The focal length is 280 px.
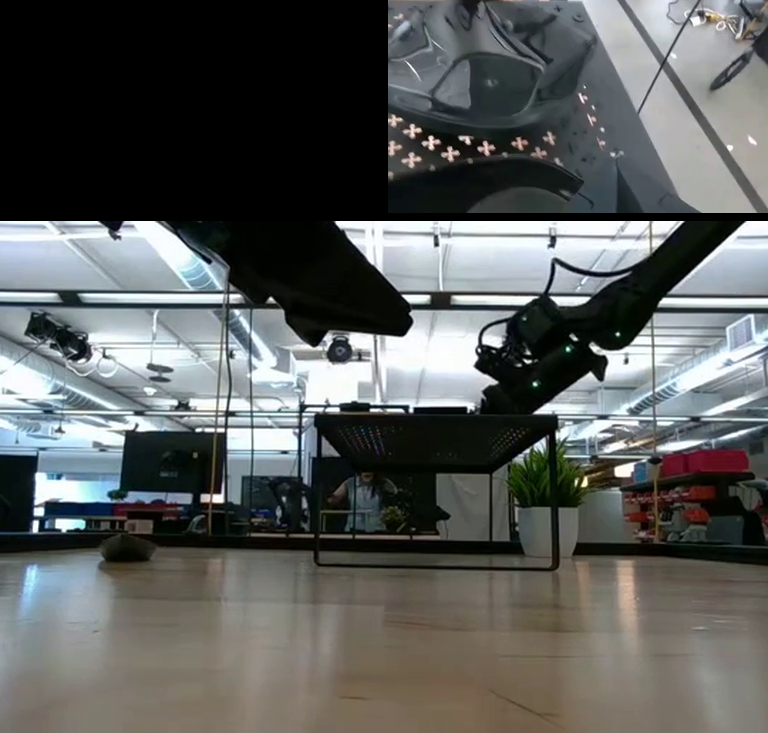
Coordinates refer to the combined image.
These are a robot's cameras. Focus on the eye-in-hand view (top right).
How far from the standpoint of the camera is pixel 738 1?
2.483 metres

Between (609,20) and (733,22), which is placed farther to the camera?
(733,22)

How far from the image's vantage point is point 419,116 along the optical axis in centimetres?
11.2

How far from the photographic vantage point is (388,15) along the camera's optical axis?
18.2 centimetres

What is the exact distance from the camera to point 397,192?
11.9cm

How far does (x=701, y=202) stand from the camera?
1.191 meters

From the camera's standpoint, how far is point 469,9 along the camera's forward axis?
0.473 feet

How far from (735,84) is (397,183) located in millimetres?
1956

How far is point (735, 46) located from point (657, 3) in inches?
26.55

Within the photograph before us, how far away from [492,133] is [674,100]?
5.113 feet

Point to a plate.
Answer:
(479, 202)

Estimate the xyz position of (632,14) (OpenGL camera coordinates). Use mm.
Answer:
(396, 667, -2061)

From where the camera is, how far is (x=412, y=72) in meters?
0.120

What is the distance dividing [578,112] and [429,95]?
7.5 cm

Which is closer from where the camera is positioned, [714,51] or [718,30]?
[714,51]

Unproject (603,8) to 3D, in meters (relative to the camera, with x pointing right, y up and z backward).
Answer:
(0.187, 0.703, -2.049)

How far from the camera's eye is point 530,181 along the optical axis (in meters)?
0.131

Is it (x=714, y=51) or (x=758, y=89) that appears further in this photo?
(x=714, y=51)
